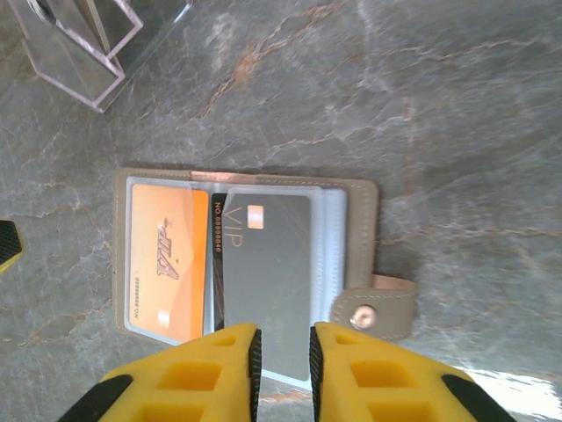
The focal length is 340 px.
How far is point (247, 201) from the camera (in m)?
0.165
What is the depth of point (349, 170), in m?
0.154
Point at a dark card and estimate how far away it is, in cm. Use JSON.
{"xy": [266, 237], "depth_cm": 16.2}
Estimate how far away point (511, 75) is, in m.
0.125
